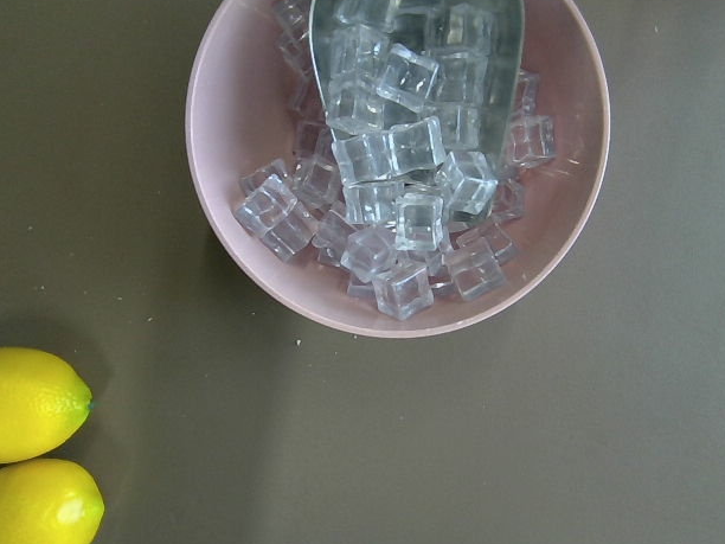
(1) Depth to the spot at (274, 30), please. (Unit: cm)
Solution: About 29.4 centimetres
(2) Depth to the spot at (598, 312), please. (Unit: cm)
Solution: About 36.4 centimetres
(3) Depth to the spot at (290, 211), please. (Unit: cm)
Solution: About 29.2 centimetres
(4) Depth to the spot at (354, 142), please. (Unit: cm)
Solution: About 27.0 centimetres
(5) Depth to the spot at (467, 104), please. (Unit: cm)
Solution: About 26.9 centimetres
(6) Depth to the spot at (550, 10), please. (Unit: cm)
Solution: About 26.5 centimetres
